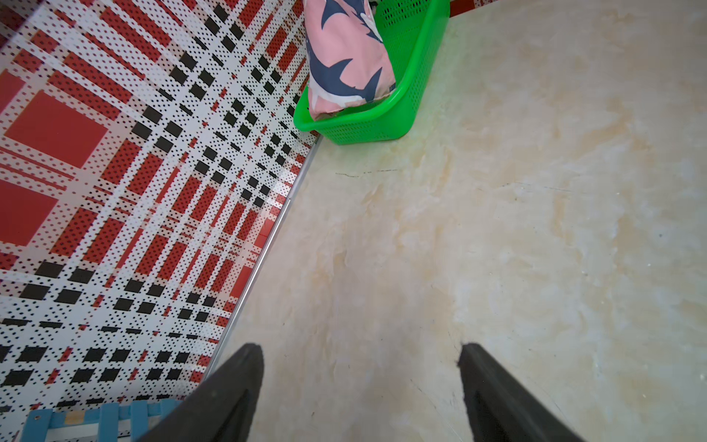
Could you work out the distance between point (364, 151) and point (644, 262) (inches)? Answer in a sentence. Point (364, 151) and point (644, 262) are 15.7 in apart.
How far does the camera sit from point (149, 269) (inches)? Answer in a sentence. Seen from the camera, point (149, 269) lies at a depth of 17.6 in.
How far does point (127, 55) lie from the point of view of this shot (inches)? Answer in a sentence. The picture puts point (127, 55) at a depth of 15.0 in.
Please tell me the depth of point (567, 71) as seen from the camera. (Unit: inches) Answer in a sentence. The distance between the lens and point (567, 71) is 12.9 in.
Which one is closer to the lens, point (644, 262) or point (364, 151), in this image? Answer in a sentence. Of point (644, 262) and point (364, 151), the shallower in depth is point (644, 262).
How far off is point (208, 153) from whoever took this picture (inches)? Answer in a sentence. The depth of point (208, 153) is 19.3 in.
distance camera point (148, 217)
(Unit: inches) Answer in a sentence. The estimated depth of point (148, 217) from the camera is 17.2 in.
